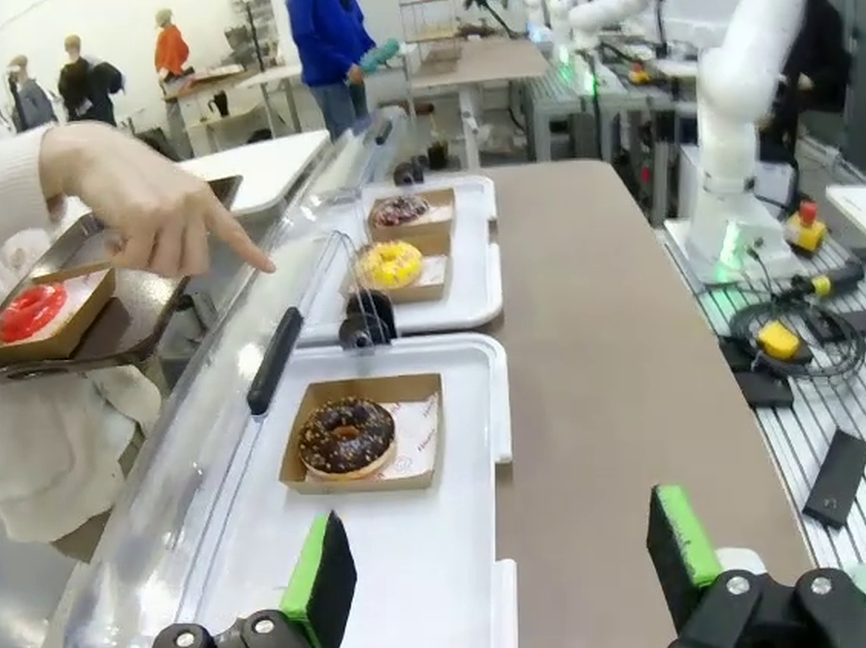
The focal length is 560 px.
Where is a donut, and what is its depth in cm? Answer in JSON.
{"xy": [347, 437], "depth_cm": 50.6}
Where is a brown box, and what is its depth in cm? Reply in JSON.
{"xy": [436, 245], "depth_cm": 80.5}
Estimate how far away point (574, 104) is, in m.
2.188
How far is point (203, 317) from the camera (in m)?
1.657
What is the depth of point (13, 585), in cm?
137.5
